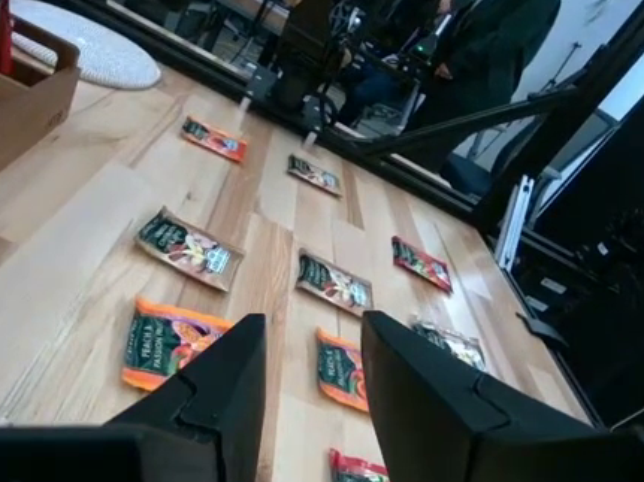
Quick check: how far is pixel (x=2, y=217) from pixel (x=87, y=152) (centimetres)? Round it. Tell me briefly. Measured point to point, pixel (x=2, y=217) and pixel (x=87, y=152) are 12 centimetres apart.
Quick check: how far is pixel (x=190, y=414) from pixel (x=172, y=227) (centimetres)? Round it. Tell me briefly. Measured point to point, pixel (x=190, y=414) and pixel (x=172, y=227) are 32 centimetres apart.
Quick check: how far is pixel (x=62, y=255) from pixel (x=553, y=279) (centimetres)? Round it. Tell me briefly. Measured point to point, pixel (x=62, y=255) and pixel (x=553, y=279) are 78 centimetres apart.
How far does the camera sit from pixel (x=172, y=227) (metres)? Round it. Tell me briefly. Pixel (x=172, y=227) appears at a camera distance of 0.36 metres.
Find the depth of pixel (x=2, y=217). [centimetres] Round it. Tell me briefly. The range from the camera to pixel (x=2, y=217) is 28 centimetres.
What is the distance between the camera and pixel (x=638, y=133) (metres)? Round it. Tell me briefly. Relative to the camera, pixel (x=638, y=133) sits at a depth of 2.62 metres.
